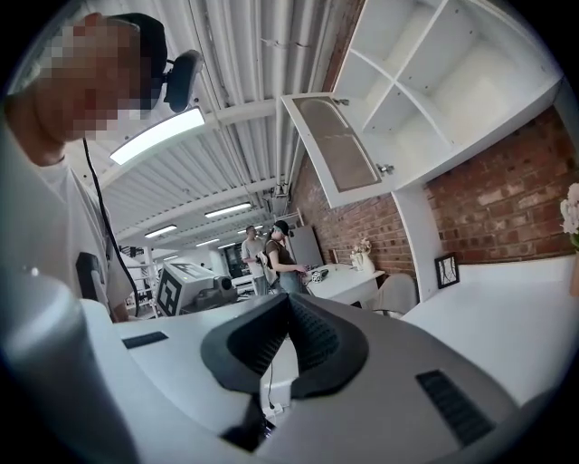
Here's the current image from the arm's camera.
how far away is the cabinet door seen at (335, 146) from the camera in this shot 49 centimetres
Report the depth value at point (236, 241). 414 centimetres
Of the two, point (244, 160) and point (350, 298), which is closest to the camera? Point (350, 298)
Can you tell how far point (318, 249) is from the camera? 257 centimetres
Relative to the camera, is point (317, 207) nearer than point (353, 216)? No
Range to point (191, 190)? 261 centimetres
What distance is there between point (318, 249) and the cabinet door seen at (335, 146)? 224 centimetres
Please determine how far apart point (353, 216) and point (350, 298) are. 79 centimetres
